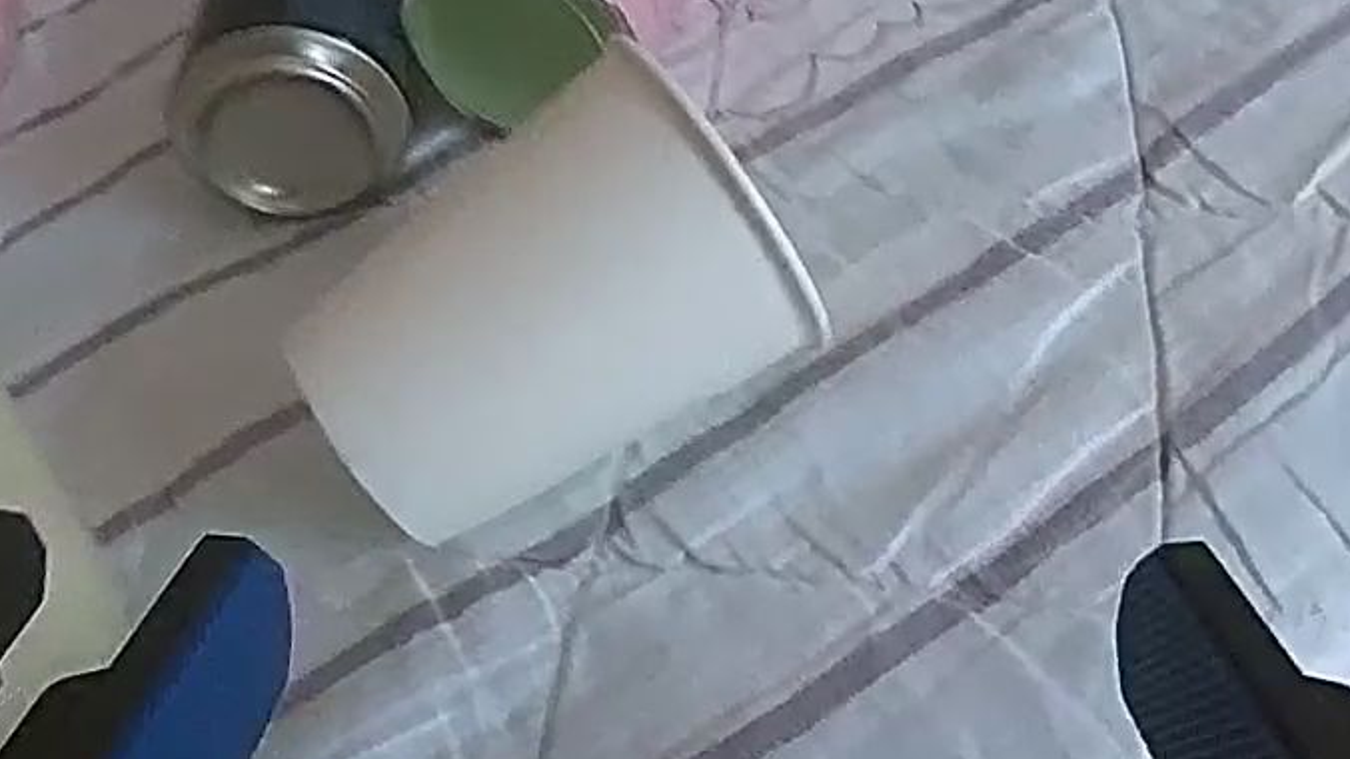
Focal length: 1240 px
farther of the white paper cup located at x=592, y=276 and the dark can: dark can
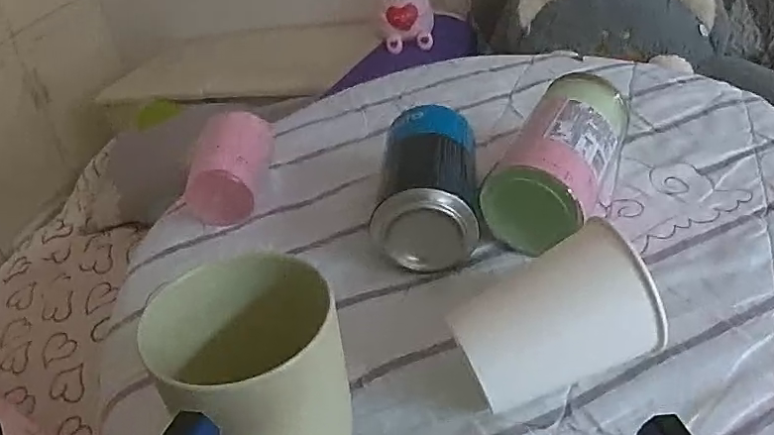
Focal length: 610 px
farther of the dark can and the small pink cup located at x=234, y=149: small pink cup
